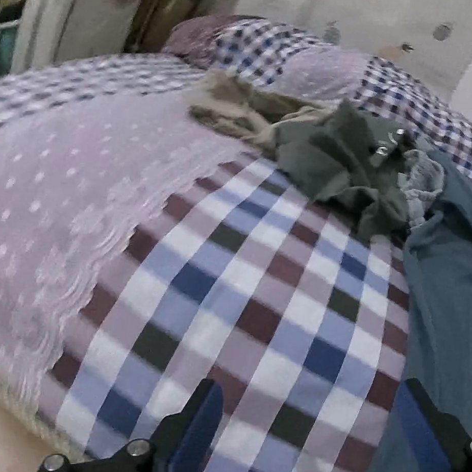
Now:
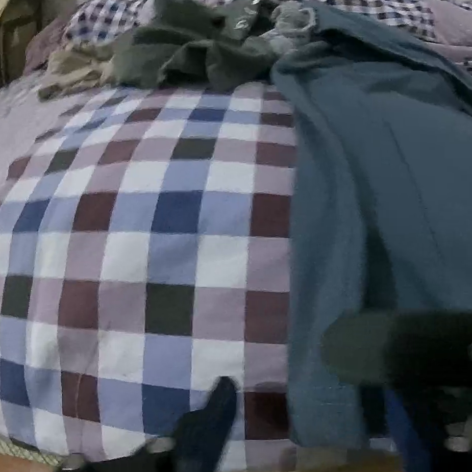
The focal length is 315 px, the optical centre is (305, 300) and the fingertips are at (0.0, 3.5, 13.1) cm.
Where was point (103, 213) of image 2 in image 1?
[267, 328]
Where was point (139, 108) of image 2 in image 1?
[300, 221]
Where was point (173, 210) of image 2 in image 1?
[322, 358]
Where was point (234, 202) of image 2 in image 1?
[364, 371]
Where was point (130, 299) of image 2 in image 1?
[267, 407]
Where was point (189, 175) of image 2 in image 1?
[338, 332]
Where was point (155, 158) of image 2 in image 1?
[315, 299]
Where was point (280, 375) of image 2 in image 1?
out of view
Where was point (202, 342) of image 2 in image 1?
[306, 455]
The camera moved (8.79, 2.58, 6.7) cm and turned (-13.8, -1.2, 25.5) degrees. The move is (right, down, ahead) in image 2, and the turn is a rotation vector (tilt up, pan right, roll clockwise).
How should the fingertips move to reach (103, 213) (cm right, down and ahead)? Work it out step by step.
In image 1: (267, 328)
Lens distortion: too large to triangulate
Depth ≈ 14.2 cm
Right of the camera ≈ -11.1 cm
Down from the camera ≈ -4.8 cm
Offset = (right, down, depth) - fingertips = (-11.1, -4.8, 14.2) - (0.0, 3.5, 13.1) = (-11.1, -8.3, 1.1) cm
Is that point where the fingertips would close? no
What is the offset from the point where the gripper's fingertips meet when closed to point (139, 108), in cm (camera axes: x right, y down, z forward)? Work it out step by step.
In image 1: (300, 221)
Lens distortion: too large to triangulate
Depth ≈ 19.0 cm
Right of the camera ≈ -13.2 cm
Down from the camera ≈ -15.3 cm
Offset = (right, down, depth) - fingertips = (-13.2, -15.3, 19.0) - (0.0, 3.5, 13.1) = (-13.2, -18.8, 5.9) cm
Is that point where the fingertips would close? no
